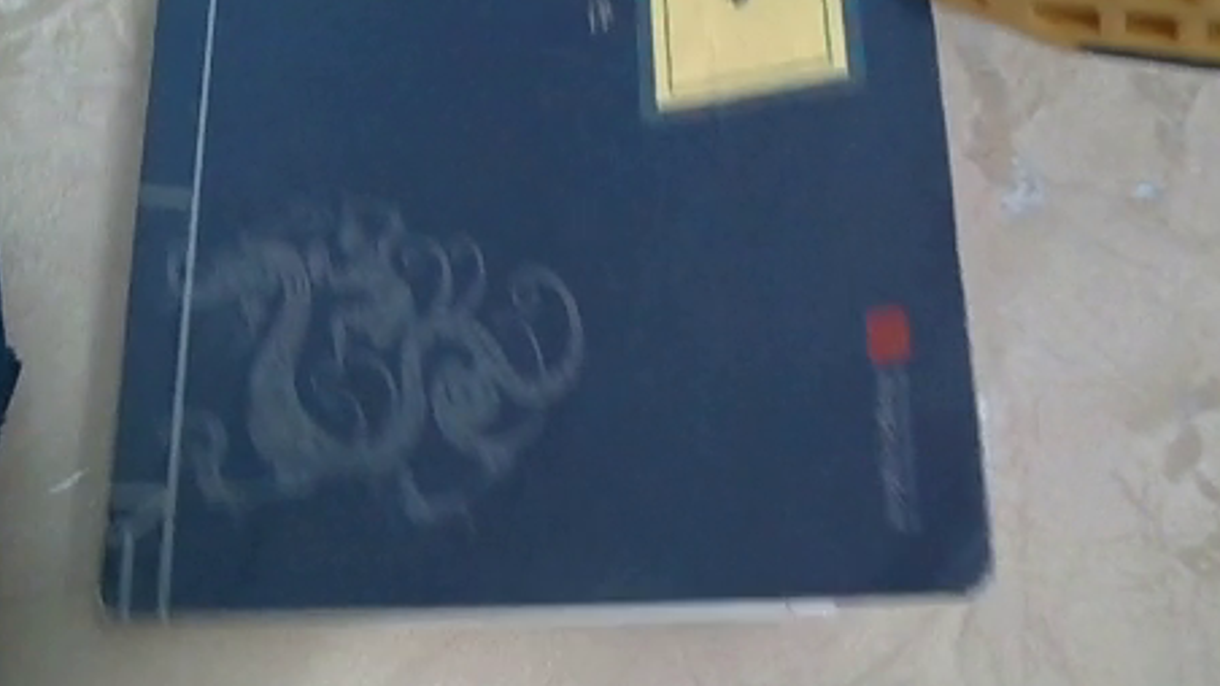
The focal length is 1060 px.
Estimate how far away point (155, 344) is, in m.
0.167
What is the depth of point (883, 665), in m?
0.211
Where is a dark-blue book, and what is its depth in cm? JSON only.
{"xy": [527, 182], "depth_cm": 16.6}
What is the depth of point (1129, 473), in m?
0.255
